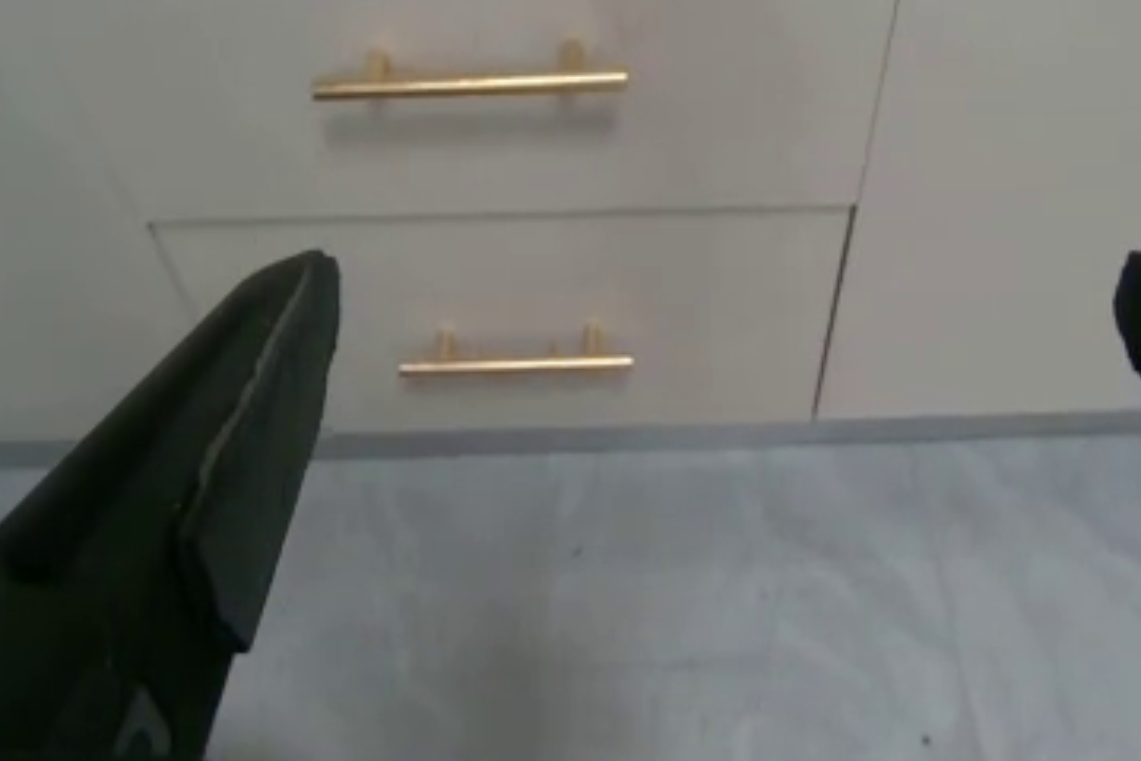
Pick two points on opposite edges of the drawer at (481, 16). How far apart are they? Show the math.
Real span ~ 39.9 cm
Endpoints: (21, 26), (892, 8)
Apparent span = sqrt((892 - 21)**2 + (26 - 8)**2) = 871 px
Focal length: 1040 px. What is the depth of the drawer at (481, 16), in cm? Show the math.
Distance from the camera = focal length * real span / apparent span = 1040 * 39.9 / 871 = 47.6 cm
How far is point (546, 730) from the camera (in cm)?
70.2
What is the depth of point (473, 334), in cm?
64.7
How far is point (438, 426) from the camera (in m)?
0.719
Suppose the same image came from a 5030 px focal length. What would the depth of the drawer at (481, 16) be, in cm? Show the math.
Distance from the camera = focal length * real span / apparent span = 5030 * 39.9 / 871 = 230.4 cm
